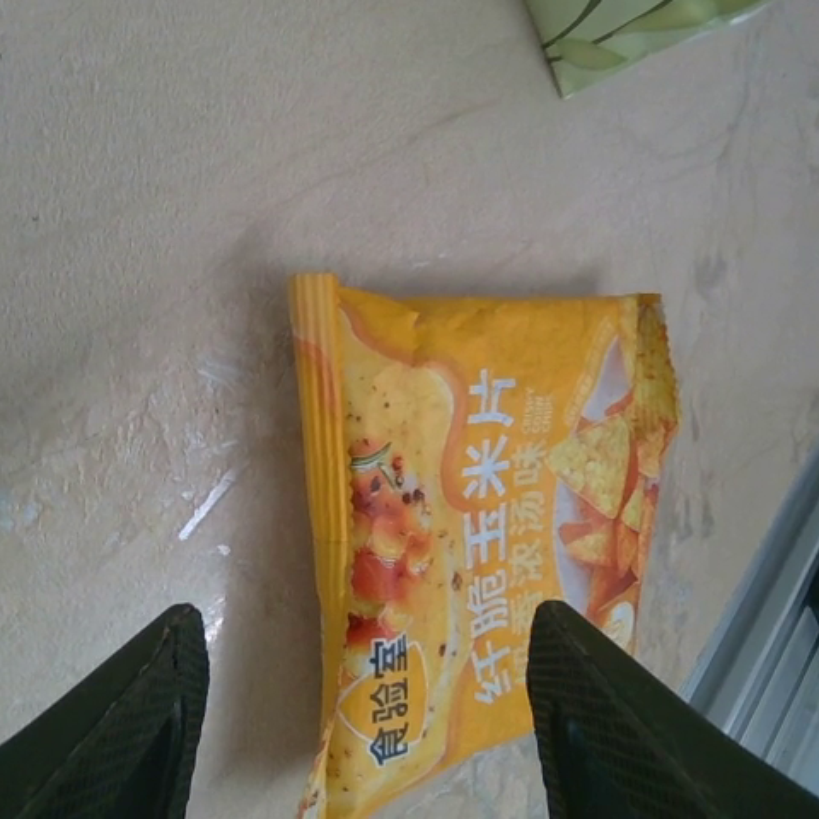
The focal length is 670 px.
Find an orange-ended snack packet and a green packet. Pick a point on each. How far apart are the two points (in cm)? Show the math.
Orange-ended snack packet: at (488, 435), depth ≈ 17.2 cm
Green packet: at (594, 38), depth ≈ 18.5 cm
Offset across the image ≈ 11.6 cm
Depth offset = 18.5 − 17.2 = 1.3 cm
Distance = √(offset across the image² + depth offset²) = √(11.6² + 1.3²) = 11.7 cm
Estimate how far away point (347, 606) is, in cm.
14.8
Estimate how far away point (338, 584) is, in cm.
14.6
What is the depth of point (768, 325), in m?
0.288
